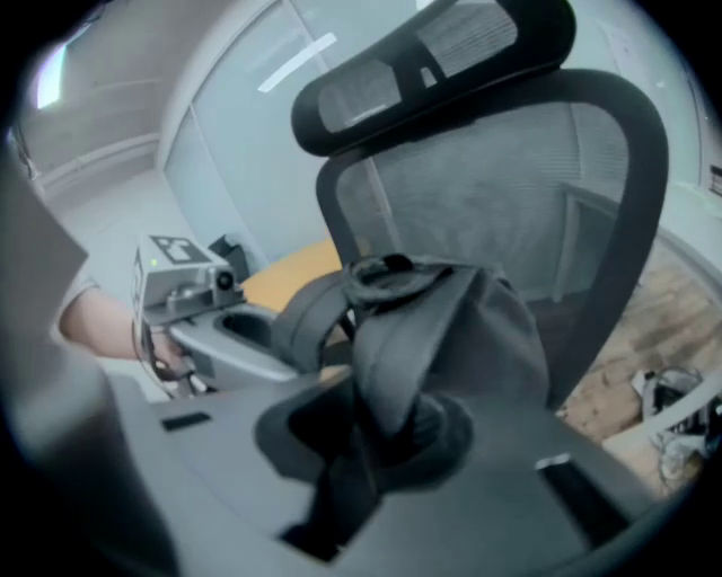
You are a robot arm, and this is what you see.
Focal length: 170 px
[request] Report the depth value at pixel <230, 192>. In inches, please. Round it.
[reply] 39 inches
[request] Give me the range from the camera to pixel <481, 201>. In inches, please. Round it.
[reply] 7 inches
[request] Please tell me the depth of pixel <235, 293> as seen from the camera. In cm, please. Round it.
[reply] 14 centimetres
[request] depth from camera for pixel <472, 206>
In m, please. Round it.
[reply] 0.19 metres
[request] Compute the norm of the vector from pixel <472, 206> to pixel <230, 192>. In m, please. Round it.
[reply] 1.52 metres
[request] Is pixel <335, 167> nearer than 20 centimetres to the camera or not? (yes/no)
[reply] No
